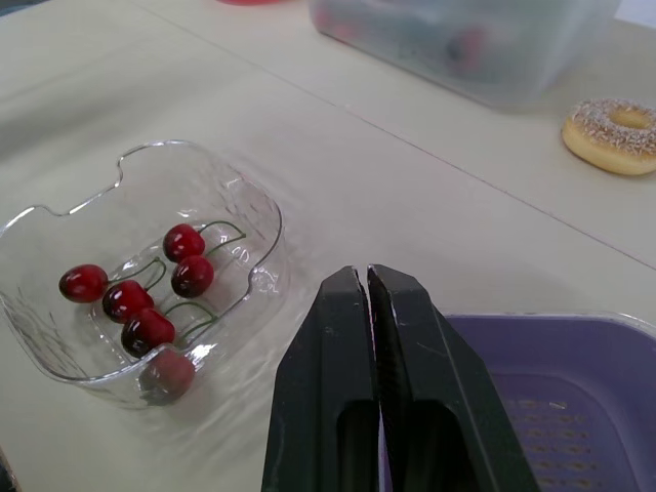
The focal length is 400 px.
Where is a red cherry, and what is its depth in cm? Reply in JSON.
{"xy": [83, 284], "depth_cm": 28.1}
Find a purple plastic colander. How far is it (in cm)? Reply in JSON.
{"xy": [575, 376], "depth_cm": 21.5}
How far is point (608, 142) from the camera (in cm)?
34.7
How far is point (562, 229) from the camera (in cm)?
32.2
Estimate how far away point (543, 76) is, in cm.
40.1
